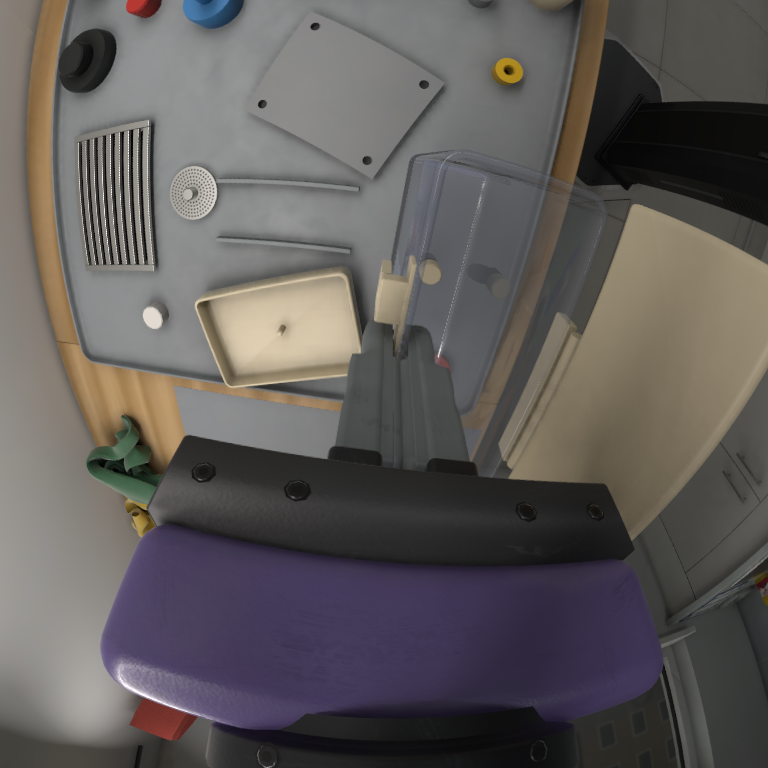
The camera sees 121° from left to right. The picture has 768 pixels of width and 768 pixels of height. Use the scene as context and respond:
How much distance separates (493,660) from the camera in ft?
0.128

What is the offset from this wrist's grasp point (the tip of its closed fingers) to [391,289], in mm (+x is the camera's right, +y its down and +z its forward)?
(-2, -17, -37)

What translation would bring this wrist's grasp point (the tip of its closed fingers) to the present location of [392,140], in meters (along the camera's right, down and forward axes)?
(0.003, -0.174, 0.084)

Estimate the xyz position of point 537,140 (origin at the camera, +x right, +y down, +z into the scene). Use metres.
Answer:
(0.126, -0.201, 0.234)

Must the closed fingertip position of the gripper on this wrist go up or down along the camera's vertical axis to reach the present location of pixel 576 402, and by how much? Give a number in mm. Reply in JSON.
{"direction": "down", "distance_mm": 20}

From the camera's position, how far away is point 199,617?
1.49 inches

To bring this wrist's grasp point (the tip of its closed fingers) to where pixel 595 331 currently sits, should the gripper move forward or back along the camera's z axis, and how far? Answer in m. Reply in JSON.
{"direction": "back", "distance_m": 0.047}

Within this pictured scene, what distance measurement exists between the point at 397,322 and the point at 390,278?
1.6cm

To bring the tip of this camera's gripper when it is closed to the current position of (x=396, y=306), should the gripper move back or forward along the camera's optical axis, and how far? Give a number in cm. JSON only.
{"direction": "back", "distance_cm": 3.3}

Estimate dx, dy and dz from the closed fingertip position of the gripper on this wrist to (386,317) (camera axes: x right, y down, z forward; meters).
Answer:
(-0.003, -0.009, -0.031)

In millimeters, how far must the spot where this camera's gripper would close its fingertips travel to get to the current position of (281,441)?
328

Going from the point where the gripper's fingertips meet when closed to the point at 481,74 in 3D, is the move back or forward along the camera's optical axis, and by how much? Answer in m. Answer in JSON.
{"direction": "forward", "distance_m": 0.052}

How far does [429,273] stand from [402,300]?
14.5 cm

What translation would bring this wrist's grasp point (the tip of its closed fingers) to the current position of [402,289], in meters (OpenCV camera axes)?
(0.002, -0.017, -0.037)

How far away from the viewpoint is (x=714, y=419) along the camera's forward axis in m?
0.061

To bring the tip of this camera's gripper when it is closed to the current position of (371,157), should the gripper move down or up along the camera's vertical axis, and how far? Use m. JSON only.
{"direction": "up", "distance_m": 0.163}

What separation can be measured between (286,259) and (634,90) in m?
0.960

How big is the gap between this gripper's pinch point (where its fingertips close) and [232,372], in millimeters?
271

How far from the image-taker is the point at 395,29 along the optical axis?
0.608 feet

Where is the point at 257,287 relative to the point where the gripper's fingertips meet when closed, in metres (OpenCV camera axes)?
(-0.114, -0.070, 0.141)
